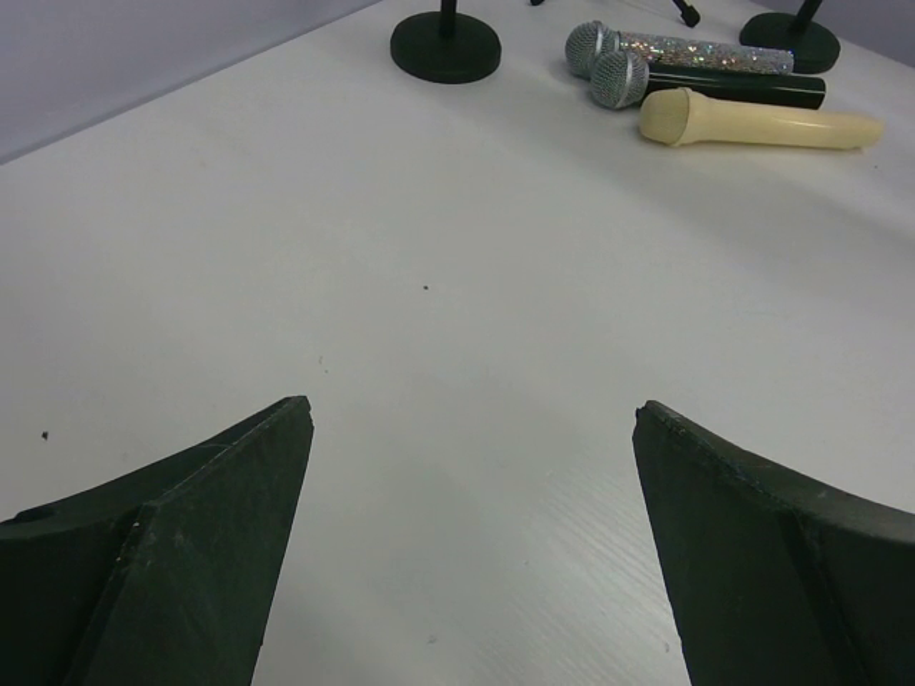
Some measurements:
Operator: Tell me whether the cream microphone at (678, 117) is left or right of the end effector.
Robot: The lateral correction needed for the cream microphone is to the right.
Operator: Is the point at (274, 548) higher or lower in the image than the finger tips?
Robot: The point at (274, 548) is lower in the image.
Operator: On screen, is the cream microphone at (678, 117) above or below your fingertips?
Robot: In the image, the cream microphone at (678, 117) is above the fingertips.
